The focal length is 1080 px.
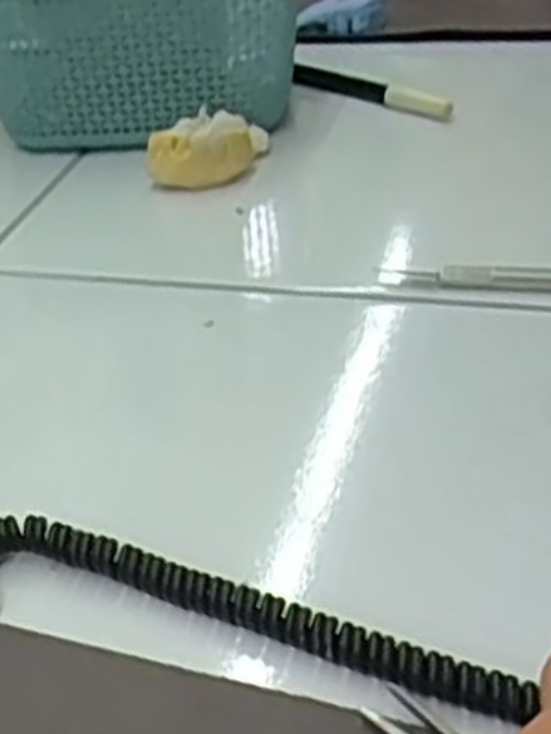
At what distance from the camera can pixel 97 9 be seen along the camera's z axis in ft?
1.686

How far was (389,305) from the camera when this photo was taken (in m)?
0.413

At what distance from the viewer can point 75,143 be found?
56.1cm

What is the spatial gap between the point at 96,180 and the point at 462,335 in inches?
9.61

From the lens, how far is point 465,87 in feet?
2.101

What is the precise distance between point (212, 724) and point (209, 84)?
1.202 feet

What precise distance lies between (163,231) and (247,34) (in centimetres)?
10.6

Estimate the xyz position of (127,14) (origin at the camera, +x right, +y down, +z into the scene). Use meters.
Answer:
(-0.070, -0.164, 0.515)

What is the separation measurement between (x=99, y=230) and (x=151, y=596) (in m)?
0.328

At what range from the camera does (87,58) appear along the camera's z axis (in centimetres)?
52.8

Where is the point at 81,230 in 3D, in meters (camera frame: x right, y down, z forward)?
(-0.104, -0.073, 0.577)

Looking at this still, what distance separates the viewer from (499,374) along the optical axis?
0.375m

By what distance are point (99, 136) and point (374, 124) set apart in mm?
147

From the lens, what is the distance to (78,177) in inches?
22.15

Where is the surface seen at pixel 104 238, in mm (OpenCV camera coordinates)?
(-92, -68, 579)

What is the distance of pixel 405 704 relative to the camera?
0.249 meters

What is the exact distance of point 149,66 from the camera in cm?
53.1

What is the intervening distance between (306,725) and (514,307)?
209 millimetres
